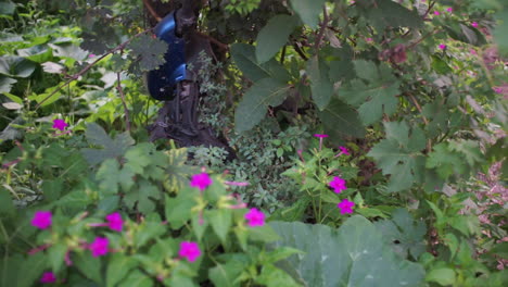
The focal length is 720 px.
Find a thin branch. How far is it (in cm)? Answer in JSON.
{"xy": [90, 66], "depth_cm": 147.9}
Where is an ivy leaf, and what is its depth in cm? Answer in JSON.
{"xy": [401, 156], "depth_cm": 127.3}
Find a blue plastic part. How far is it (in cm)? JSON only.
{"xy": [172, 64], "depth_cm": 152.0}
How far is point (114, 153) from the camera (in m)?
1.175
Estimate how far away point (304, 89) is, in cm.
146.6
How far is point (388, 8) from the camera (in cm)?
131.2
